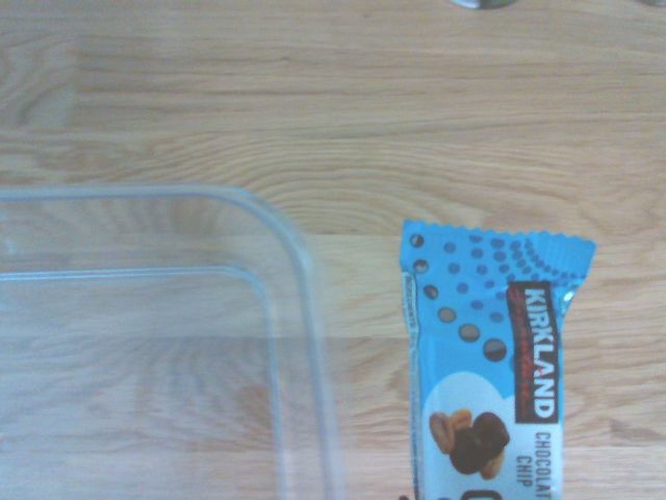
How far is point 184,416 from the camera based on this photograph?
268 millimetres

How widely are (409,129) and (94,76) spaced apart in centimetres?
15.0

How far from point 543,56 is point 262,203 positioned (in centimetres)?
16.2

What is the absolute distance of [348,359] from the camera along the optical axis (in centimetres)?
28.1

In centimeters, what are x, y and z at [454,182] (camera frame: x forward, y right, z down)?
(30.4, 5.8, -3.0)

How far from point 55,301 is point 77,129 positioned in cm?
7.9

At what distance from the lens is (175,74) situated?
0.987 feet

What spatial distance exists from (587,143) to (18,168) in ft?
0.882

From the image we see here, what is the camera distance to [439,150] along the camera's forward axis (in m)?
0.307

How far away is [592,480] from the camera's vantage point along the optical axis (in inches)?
11.08

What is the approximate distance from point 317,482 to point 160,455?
0.066 meters

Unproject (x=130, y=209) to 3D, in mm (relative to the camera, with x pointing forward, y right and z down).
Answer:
(286, -92, -15)

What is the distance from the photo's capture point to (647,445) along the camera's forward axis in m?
0.287

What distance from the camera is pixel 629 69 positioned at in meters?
0.328

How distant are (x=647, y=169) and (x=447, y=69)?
0.111 metres

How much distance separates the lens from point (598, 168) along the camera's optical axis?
0.314 metres

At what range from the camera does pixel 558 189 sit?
309mm

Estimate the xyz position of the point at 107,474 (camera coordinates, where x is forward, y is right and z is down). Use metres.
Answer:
(0.259, -0.092, 0.094)
